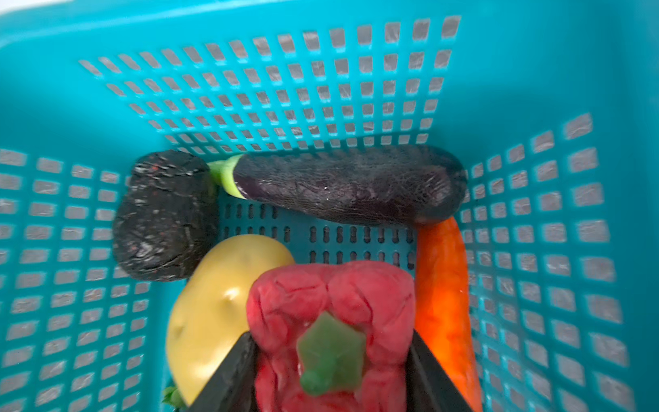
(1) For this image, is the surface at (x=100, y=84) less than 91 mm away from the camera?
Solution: no
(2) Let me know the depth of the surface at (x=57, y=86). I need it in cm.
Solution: roughly 12.8 cm
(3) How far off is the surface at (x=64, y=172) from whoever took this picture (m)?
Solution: roughly 0.144 m
